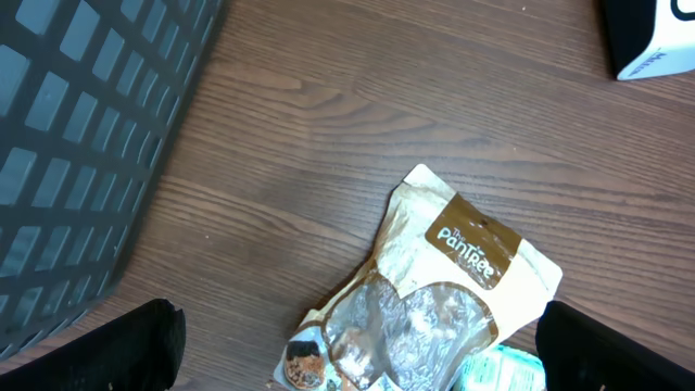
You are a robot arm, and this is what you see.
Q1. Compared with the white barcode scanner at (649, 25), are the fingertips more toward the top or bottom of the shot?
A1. Bottom

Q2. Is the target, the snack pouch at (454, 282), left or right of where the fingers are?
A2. right

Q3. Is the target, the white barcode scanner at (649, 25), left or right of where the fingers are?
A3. right

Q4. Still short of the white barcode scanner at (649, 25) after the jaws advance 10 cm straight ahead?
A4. Yes

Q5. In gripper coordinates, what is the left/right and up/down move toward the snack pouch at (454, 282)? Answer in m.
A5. right 0.086 / down 0.117

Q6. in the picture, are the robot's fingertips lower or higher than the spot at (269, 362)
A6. Higher

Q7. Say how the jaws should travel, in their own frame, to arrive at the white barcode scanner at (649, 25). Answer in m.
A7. right 0.254 / up 0.072 / forward 0.258

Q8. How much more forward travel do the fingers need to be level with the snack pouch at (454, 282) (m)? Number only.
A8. 0.155

